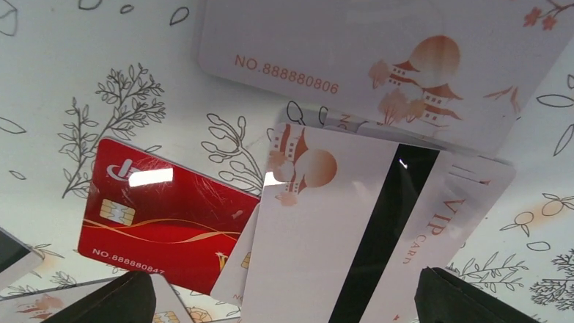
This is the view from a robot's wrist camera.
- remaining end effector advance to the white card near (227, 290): 22 millimetres.
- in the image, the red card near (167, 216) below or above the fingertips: Above.
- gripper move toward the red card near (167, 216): 42 millimetres to the left, 12 millimetres up, 19 millimetres forward.
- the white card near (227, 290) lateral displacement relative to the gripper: 25 millimetres to the left.
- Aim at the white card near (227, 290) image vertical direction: Down.
